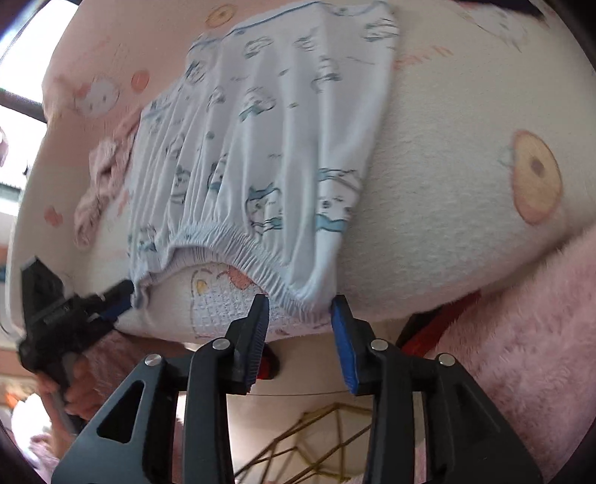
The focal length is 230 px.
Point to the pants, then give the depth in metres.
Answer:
(268, 148), 0.153 metres

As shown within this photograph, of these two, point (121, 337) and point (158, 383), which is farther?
point (121, 337)

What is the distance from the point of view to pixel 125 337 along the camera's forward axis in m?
0.255

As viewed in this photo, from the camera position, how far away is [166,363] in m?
0.065

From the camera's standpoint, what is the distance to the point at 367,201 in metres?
0.136

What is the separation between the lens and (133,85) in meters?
0.374

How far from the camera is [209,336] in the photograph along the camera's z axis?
19.1 centimetres

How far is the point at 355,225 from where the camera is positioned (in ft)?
0.452

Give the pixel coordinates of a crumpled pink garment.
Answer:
[104,174]

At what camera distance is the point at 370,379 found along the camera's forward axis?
2.46 inches

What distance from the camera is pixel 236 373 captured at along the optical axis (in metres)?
0.068

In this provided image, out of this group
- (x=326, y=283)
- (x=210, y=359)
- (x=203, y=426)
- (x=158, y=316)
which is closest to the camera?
(x=203, y=426)

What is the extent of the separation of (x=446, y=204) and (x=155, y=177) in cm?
29.7

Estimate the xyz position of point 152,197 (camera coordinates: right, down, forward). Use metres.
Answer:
(-0.175, -0.055, 0.235)

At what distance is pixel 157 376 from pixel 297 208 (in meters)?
0.111

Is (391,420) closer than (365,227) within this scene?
Yes

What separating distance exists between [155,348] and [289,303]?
278mm

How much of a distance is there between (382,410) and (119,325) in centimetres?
35.8

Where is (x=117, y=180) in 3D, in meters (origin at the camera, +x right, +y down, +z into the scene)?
(-0.349, -0.121, 0.334)
